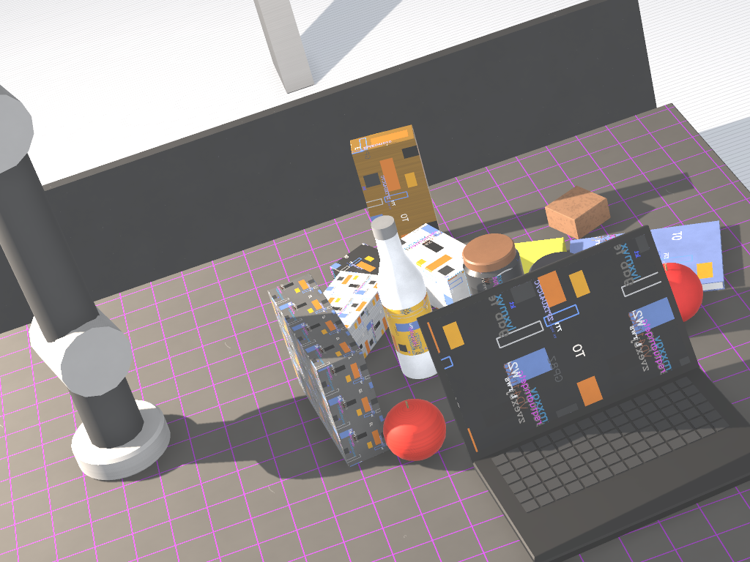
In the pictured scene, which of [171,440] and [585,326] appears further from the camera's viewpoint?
[171,440]

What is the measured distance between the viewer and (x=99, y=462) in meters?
2.27

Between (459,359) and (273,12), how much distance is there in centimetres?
265.6

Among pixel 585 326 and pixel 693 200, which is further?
pixel 693 200

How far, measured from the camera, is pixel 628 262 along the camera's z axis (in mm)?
2144

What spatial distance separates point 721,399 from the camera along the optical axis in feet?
6.92

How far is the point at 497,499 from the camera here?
6.769ft

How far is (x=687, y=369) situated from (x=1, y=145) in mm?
867

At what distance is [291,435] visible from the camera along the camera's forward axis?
89.47 inches

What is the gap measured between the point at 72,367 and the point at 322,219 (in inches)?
28.58

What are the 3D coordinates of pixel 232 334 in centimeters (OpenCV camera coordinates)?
(-20.2, 7.5, 249.1)

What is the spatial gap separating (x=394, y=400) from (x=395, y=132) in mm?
405

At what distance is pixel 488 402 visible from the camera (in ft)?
6.97

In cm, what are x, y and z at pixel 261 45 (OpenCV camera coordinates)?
(-32.6, -67.7, 504.0)

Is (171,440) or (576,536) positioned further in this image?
(171,440)

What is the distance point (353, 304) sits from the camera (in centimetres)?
236.7

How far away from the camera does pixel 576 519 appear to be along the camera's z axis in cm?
200.4

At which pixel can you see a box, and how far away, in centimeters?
(394,178), 247.0 centimeters
